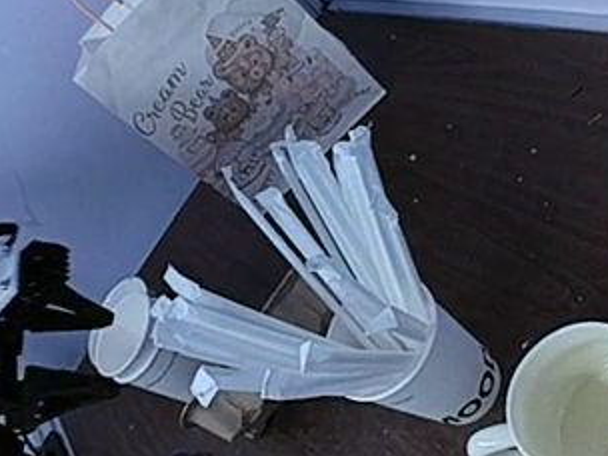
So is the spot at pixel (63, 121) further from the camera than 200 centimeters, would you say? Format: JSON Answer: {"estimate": false}
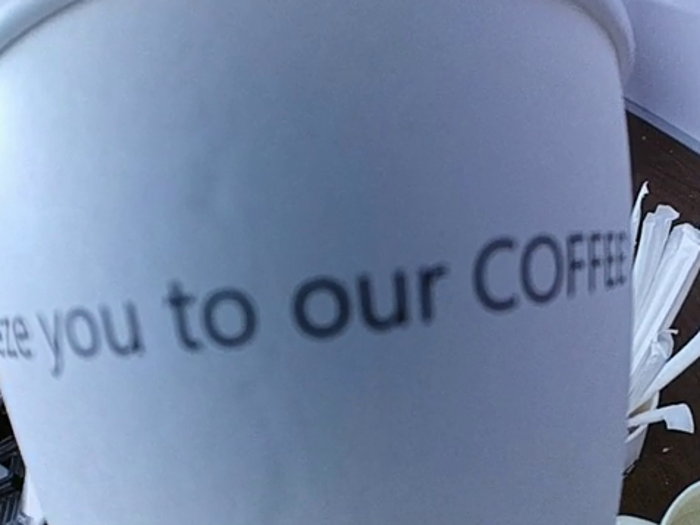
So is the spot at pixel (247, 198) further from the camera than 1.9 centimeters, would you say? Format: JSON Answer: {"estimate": true}
